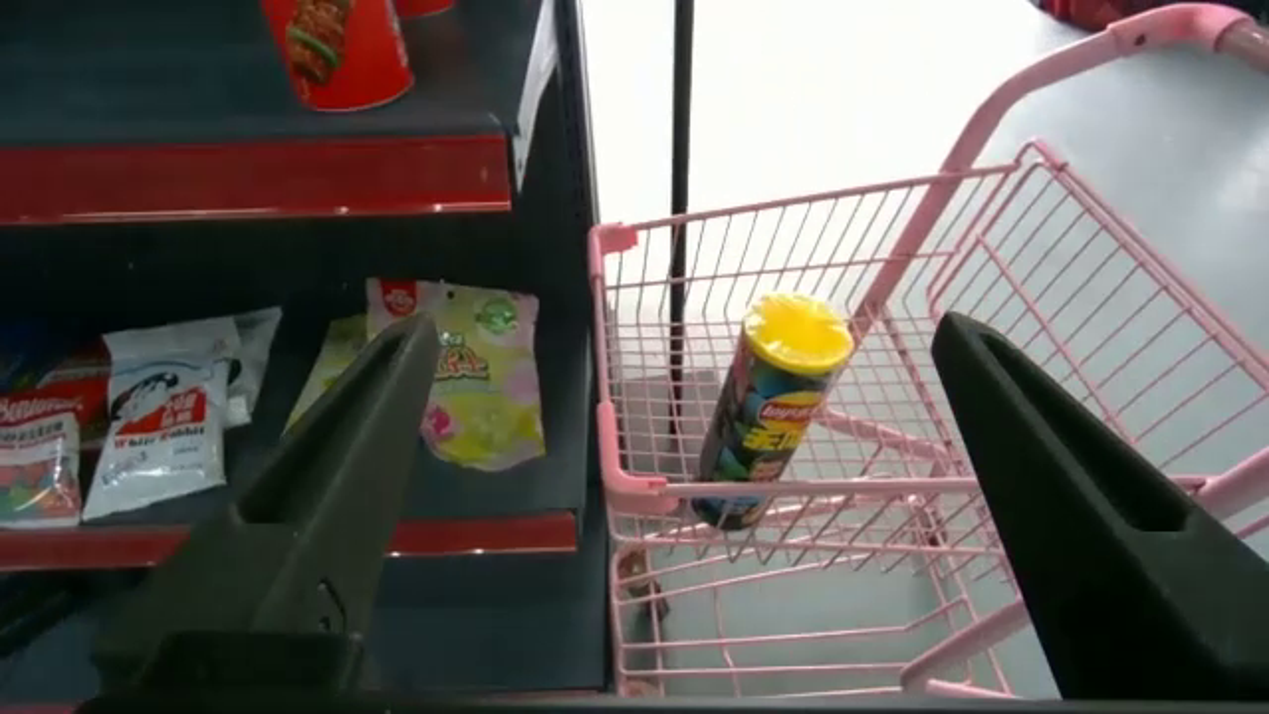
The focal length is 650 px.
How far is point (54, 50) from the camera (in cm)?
44.5
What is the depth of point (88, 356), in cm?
79.6
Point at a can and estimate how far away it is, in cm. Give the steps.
Position in the image: (338, 36)
Opposite edges: (284, 55), (405, 55)
Apparent size = 405 - 284 = 121 px
Actual size ~ 6.1 cm
Distance from the camera = focal length * actual size / apparent size = 650 * 6.1 / 121 = 32.8 cm
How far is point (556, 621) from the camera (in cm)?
97.7
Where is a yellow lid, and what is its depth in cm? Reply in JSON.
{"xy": [796, 328], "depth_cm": 41.0}
